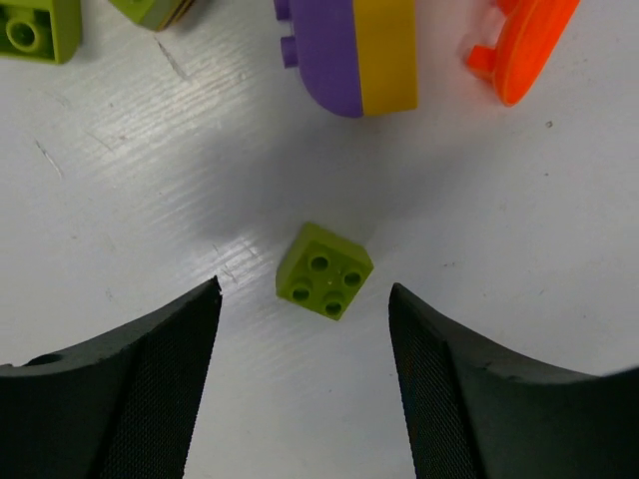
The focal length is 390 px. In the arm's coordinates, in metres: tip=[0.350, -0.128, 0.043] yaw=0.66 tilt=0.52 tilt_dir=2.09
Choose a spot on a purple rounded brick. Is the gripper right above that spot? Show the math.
Purple rounded brick: at (322, 49)
Where the gripper would land: (301, 270)
Gap right in the image: about 0.007 m
Gap up in the image: about 0.083 m
Image right, in the arm's axes = (cos(yaw), sin(yaw)) = (cos(0.66), sin(0.66)) = (0.790, 0.613)
Image up, in the arm's axes = (-sin(yaw), cos(yaw)) = (-0.613, 0.790)
Move = gap right * image right + gap up * image up = 0.007 * (0.790, 0.613) + 0.083 * (-0.613, 0.790) = (-0.045, 0.070) m
New position = tip + move = (0.350, -0.128) + (-0.045, 0.070) = (0.305, -0.058) m
Length of the move = sqrt((-0.045)^2 + 0.070^2) = 0.083 m
Lined up (within 0.02 m)? 0.083 >= 0.02, so no
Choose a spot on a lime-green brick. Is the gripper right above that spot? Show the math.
Lime-green brick: at (324, 268)
Where the gripper would land: (301, 270)
Gap right in the image: about 0.011 m
Gap up in the image: about 0.001 m
Image right, in the arm's axes = (cos(yaw), sin(yaw)) = (cos(0.66), sin(0.66)) = (0.790, 0.613)
Image up, in the arm's axes = (-sin(yaw), cos(yaw)) = (-0.613, 0.790)
Move = gap right * image right + gap up * image up = 0.011 * (0.790, 0.613) + 0.001 * (-0.613, 0.790) = (0.008, 0.008) m
New position = tip + move = (0.350, -0.128) + (0.008, 0.008) = (0.358, -0.120) m
Length of the move = sqrt(0.008^2 + 0.008^2) = 0.011 m
Lined up (within 0.02 m)? 0.011 < 0.02, so yes
